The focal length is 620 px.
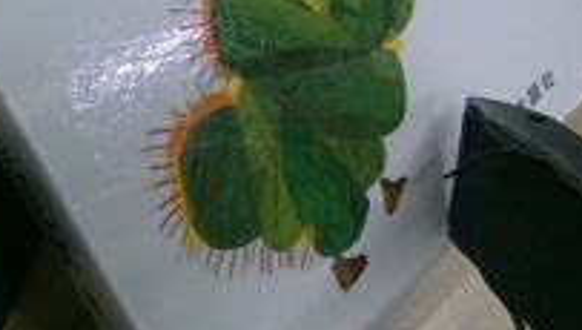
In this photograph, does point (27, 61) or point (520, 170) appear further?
point (520, 170)

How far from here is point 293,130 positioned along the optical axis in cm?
7.9

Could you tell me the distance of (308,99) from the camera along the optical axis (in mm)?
80

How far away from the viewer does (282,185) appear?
0.079 m

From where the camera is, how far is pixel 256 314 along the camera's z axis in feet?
0.258

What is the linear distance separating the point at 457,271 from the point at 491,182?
0.042 metres

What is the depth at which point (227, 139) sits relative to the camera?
7.3 cm

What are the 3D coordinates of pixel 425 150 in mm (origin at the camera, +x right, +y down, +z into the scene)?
(20, -2, 97)

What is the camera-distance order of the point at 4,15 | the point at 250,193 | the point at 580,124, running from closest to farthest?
the point at 4,15 → the point at 250,193 → the point at 580,124

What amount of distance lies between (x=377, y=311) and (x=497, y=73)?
4.5 cm

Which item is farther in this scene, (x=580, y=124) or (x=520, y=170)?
(x=580, y=124)

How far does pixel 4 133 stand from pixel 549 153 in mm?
65

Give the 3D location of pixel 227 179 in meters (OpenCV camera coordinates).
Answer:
(-0.008, 0.002, 0.074)

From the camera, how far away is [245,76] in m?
0.074

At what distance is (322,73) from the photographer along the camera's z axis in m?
0.081

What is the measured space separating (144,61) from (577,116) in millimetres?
128

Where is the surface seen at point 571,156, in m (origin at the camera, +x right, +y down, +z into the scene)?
(0.034, -0.001, 0.083)

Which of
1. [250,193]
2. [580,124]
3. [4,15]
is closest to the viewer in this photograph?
[4,15]

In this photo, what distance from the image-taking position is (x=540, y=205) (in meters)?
0.084

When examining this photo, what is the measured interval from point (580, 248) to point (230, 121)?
0.043 m

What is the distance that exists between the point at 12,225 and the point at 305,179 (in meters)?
0.038

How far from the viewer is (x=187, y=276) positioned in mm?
71

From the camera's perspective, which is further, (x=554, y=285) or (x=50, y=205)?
(x=554, y=285)
